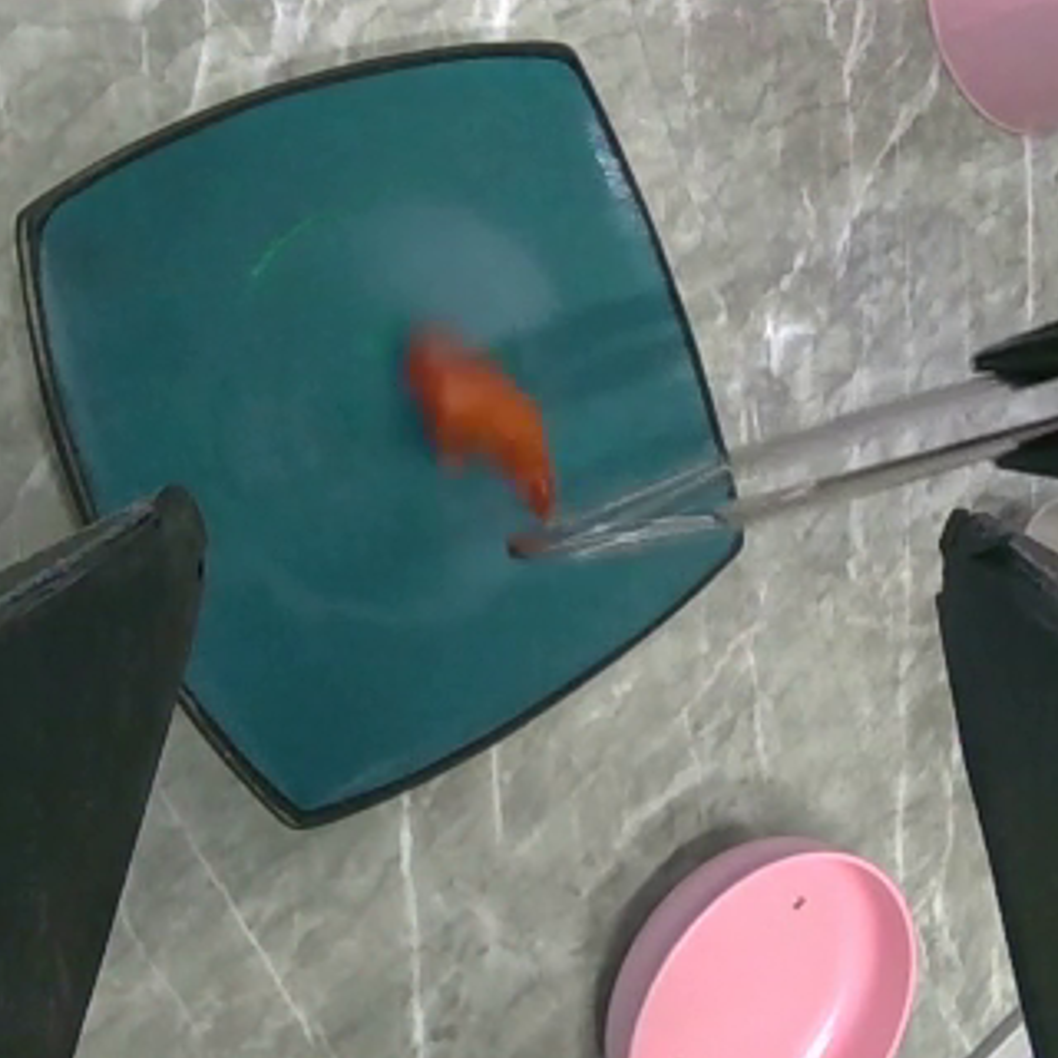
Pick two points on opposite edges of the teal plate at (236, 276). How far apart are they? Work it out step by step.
Actual size ≈ 18.6 cm
Edges: (254, 95), (511, 726)
Apparent size = √((511 - 254)² + (726 - 95)²) = 681 px
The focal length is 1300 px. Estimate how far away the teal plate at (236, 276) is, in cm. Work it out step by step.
Distance from the camera = focal length × actual size / apparent size = 1300 × 18.6 / 681 = 35.5 cm
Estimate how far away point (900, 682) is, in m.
0.49
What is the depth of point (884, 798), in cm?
47.7
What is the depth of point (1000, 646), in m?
0.13
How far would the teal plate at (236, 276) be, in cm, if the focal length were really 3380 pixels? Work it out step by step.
Distance from the camera = focal length × actual size / apparent size = 3380 × 18.6 / 681 = 92.3 cm
